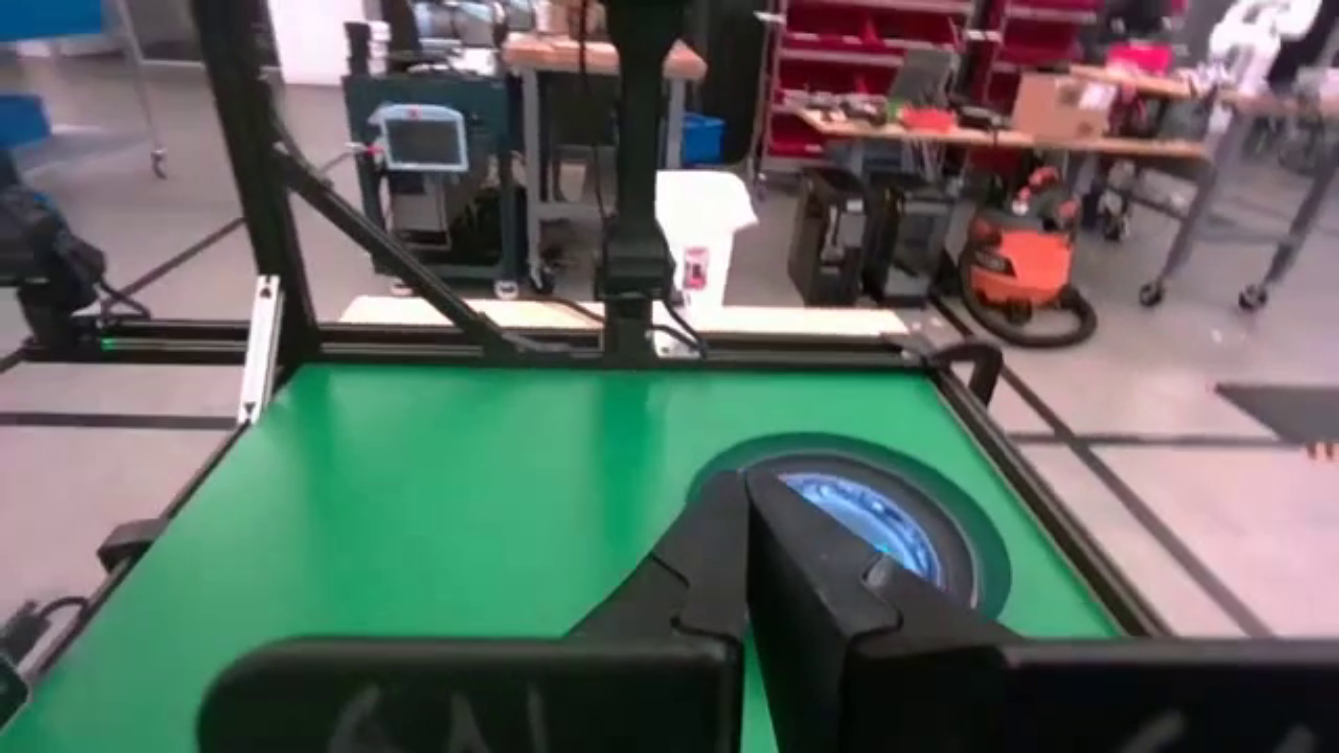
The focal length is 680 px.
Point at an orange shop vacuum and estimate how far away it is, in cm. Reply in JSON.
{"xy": [1022, 283], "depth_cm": 289.0}
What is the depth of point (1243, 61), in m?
2.824
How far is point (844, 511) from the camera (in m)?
0.534
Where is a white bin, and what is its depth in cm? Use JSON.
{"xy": [701, 226], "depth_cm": 236.0}
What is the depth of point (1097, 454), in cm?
218.8
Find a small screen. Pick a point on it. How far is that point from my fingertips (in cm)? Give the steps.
Where the fingertips would meet: at (737, 496), depth ≈ 10.9 cm
Small screen: at (425, 143), depth ≈ 247.4 cm
Ahead = object depth - fingertip depth = 247.4 - 10.9 = 236.5 cm
Right of the fingertips ≈ -91.3 cm
Down from the fingertips ≈ -89.1 cm
Total distance = √(ahead² + right² + down²) = √(236.5² + (-91.3)² + (-89.1)²) = 268.7 cm
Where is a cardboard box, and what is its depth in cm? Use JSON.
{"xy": [1063, 105], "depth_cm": 277.8}
